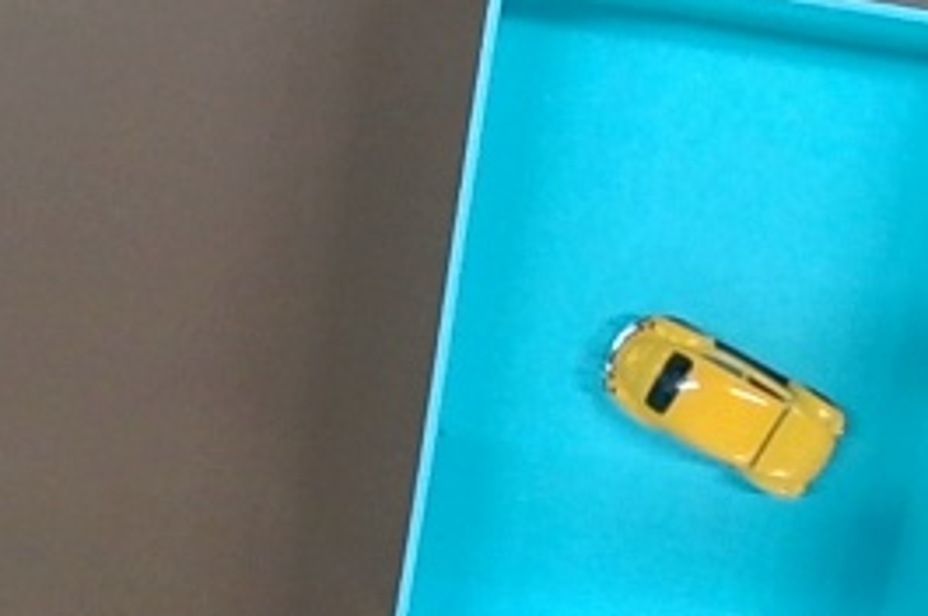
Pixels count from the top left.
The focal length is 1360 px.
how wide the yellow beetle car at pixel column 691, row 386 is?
~0.042 meters
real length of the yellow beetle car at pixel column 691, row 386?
~0.105 meters
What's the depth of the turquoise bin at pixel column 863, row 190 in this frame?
~0.580 meters
